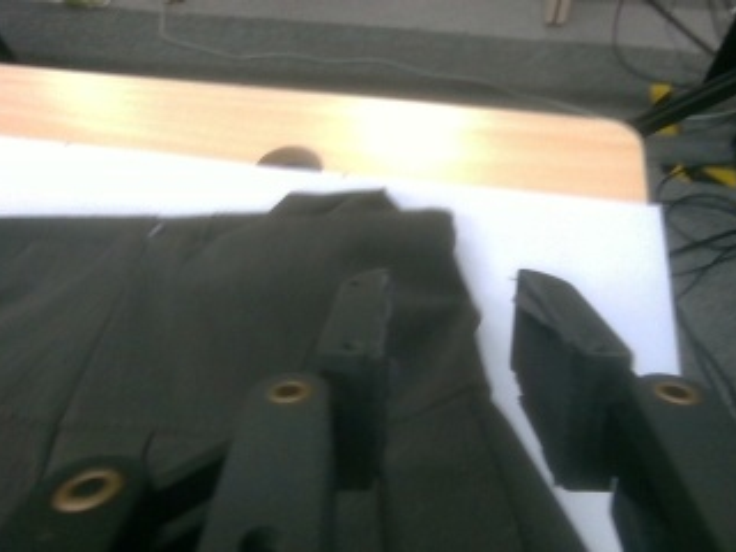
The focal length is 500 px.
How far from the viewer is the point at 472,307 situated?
264 mm

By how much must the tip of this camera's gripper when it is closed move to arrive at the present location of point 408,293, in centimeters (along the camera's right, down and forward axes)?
(0.4, 0.3, 15.8)

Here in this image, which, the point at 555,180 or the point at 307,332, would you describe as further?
the point at 555,180

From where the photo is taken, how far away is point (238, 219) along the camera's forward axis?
12.85 inches

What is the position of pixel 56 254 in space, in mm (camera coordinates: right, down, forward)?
(-195, -14, 329)

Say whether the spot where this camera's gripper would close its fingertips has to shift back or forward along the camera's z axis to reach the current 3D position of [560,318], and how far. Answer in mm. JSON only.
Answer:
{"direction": "back", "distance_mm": 31}

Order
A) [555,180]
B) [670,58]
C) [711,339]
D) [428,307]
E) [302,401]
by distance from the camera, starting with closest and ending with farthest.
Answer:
[302,401], [428,307], [555,180], [711,339], [670,58]

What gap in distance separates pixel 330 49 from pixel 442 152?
1.290m

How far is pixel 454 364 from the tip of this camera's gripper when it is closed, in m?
0.143

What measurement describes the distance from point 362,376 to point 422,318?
7.36 inches

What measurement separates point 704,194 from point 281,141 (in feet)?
3.653

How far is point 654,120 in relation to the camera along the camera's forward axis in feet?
3.726

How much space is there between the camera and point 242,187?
13.53 inches

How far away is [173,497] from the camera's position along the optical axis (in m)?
0.064

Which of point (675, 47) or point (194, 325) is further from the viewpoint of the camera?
point (675, 47)

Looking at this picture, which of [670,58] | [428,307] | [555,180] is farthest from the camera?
[670,58]

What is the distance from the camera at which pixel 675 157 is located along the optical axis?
114.8cm

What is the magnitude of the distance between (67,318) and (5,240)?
87 millimetres

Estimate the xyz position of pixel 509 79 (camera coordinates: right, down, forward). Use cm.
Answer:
(40.2, -55.8, 138.7)

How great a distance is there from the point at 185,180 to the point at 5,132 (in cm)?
18.5

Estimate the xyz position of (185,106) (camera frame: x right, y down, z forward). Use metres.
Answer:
(-0.148, -0.138, 0.419)

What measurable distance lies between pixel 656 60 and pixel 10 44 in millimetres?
1945

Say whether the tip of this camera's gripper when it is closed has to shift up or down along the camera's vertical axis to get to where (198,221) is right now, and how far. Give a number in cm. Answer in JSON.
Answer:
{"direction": "up", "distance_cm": 4.1}

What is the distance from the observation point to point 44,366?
27.9cm

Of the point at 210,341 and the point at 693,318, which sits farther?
the point at 693,318

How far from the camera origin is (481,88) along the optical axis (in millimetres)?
1378

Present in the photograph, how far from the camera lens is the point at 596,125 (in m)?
0.371
